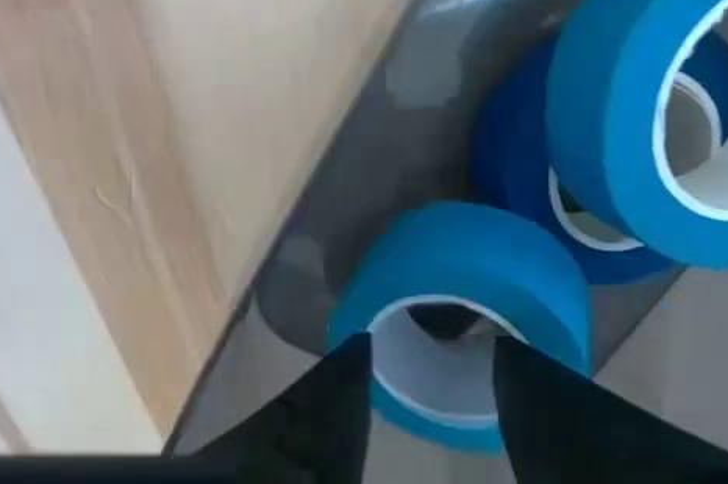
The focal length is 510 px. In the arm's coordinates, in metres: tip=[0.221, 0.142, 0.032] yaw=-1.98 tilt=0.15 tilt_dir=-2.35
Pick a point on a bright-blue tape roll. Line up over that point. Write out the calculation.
Bright-blue tape roll: at (460, 255)
Going straight down, the gripper lands at: (402, 270)
Offset right in the image ≈ 0.005 m
Offset up in the image ≈ 0.021 m
Image right, in the arm's axes = (cos(yaw), sin(yaw)) = (cos(-1.98), sin(-1.98)) = (-0.398, -0.917)
Image up, in the arm's axes = (-sin(yaw), cos(yaw)) = (0.917, -0.398)
Move = offset right × image right + offset up × image up = 0.005 × (-0.398, -0.917) + 0.021 × (0.917, -0.398) = (0.017, -0.013) m
Target = tip + move = (0.221, 0.142) + (0.017, -0.013) = (0.238, 0.129) m
Length of the move = √(0.017² + (-0.013)²) = 0.021 m
Lined up to begin with (within 0.02 m)? 0.021 ≥ 0.02, so no
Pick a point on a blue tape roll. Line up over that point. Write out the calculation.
Blue tape roll: at (513, 178)
Going straight down, the gripper lands at: (402, 270)
Offset right in the image ≈ 0.024 m
Offset up in the image ≈ 0.032 m
Image right, in the arm's axes = (cos(yaw), sin(yaw)) = (cos(-1.98), sin(-1.98)) = (-0.398, -0.917)
Image up, in the arm's axes = (-sin(yaw), cos(yaw)) = (0.917, -0.398)
Move = offset right × image right + offset up × image up = 0.024 × (-0.398, -0.917) + 0.032 × (0.917, -0.398) = (0.020, -0.035) m
Target = tip + move = (0.221, 0.142) + (0.020, -0.035) = (0.241, 0.107) m
Length of the move = √(0.020² + (-0.035)²) = 0.040 m
Lined up to begin with (within 0.02 m)? 0.040 ≥ 0.02, so no
